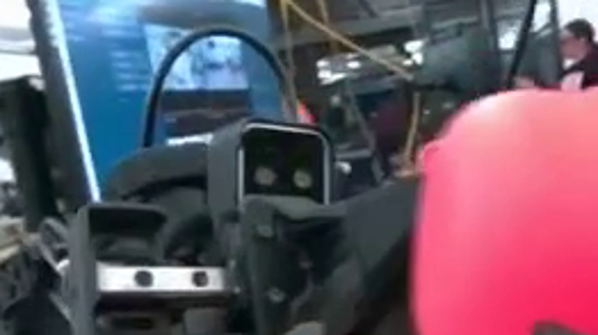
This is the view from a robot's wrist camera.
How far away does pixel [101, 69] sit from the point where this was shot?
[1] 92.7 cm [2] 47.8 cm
1
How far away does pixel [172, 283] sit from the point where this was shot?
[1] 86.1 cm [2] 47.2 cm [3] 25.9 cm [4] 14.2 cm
3
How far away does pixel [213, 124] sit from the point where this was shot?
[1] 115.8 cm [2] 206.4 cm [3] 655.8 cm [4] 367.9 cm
1
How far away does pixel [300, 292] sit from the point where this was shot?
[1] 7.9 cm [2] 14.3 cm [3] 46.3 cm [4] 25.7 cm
4
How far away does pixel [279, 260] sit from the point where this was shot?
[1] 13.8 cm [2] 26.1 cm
2
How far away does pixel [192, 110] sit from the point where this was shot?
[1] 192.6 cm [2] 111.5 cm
2
